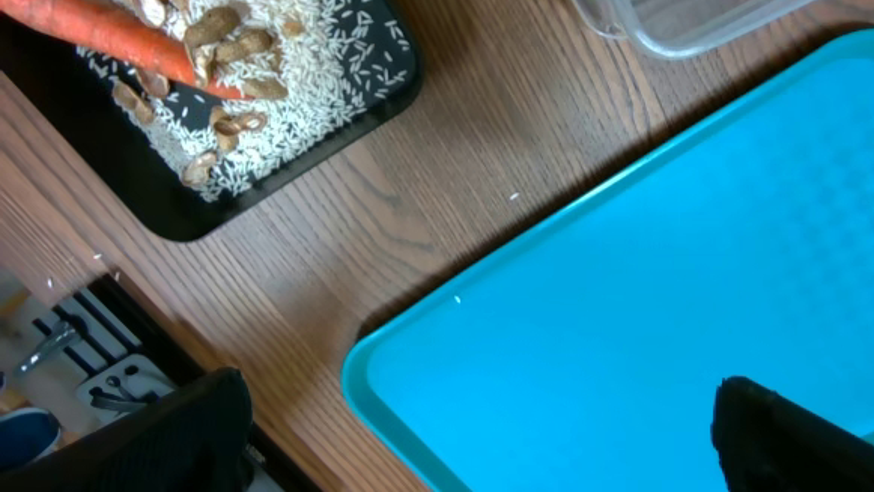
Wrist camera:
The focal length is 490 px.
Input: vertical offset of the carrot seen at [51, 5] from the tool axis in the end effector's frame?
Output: 63 millimeters up
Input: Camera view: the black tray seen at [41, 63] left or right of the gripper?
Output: left
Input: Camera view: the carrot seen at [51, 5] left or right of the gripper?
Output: left
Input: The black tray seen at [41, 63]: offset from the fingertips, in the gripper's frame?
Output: 249 millimeters to the left, 33 millimeters up, 213 millimeters forward
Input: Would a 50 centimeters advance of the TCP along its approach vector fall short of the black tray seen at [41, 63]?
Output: no
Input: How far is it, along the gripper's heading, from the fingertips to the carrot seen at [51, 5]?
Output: 197 millimeters
